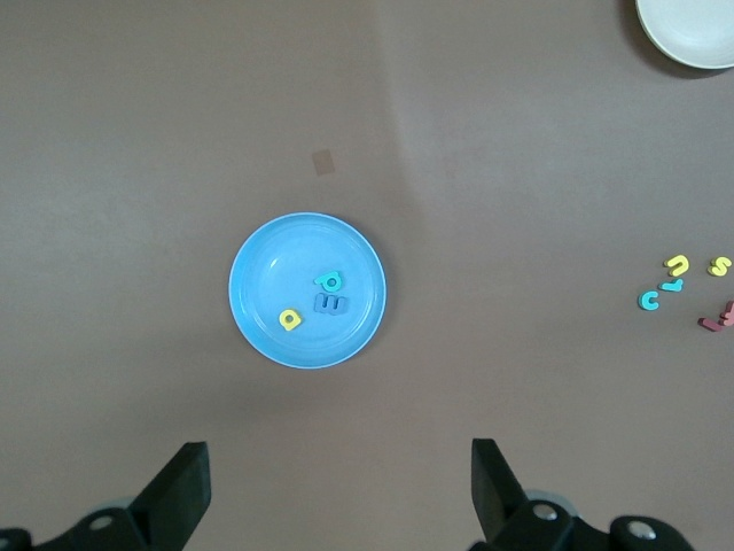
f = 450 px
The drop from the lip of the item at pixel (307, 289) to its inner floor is 2 cm.
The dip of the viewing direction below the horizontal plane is 84°.
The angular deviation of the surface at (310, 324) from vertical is 88°.
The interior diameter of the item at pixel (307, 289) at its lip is 19 cm.
